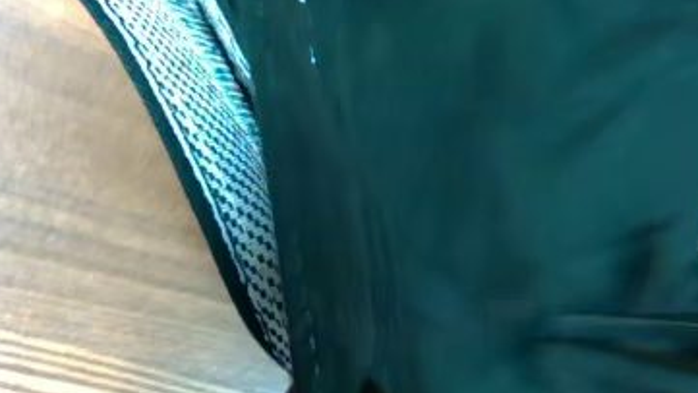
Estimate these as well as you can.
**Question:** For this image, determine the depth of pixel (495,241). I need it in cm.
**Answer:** Around 37.1 cm.

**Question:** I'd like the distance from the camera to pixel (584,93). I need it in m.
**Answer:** Around 0.384 m.

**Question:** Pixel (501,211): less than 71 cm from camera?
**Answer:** Yes.

